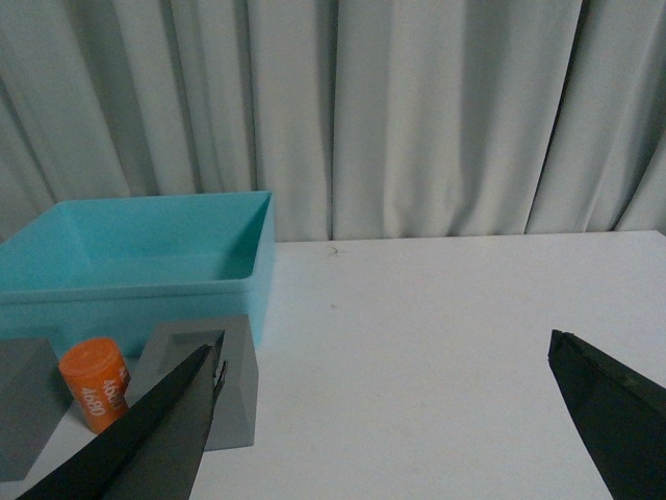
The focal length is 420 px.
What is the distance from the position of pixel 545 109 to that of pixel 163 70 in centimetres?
51.5

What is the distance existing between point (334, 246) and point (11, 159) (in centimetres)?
49.6

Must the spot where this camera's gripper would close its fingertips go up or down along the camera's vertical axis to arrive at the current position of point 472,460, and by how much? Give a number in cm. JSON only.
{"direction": "down", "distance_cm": 15.6}

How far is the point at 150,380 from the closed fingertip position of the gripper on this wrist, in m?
0.290

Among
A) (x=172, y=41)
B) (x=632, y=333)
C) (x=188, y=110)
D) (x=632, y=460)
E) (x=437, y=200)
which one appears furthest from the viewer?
(x=437, y=200)

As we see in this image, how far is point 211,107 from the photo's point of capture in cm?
56.1

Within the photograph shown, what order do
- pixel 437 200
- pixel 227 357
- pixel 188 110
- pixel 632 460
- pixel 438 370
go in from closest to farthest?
pixel 632 460 < pixel 227 357 < pixel 438 370 < pixel 188 110 < pixel 437 200

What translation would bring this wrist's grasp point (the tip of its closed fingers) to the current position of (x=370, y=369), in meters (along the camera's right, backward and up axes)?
(0.033, -0.351, -0.102)

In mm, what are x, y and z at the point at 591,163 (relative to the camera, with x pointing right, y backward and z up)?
(383, -611, 137)

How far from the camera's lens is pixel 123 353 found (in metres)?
0.464

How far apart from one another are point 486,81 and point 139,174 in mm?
525

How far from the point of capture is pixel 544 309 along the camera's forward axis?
533 mm

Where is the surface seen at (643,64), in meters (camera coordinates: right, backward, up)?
(0.407, -0.540, 0.251)

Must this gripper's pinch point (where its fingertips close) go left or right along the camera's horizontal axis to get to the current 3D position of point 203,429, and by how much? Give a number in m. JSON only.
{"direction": "left", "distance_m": 0.037}

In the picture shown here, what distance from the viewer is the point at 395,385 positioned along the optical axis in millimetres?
431

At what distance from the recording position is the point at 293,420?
1.304 feet

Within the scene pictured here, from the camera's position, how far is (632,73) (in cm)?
53.4

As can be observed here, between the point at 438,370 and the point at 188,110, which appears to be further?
the point at 188,110

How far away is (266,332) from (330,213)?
253 mm

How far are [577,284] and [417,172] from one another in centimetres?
27.8

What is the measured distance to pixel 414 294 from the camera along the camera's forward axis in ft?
1.857

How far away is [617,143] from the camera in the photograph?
602mm

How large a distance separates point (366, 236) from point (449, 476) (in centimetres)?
41.5

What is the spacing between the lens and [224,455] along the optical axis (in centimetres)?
36.7

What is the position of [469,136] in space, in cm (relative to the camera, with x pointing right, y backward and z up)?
(20.0, -60.6, 17.4)

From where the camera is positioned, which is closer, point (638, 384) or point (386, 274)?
point (638, 384)
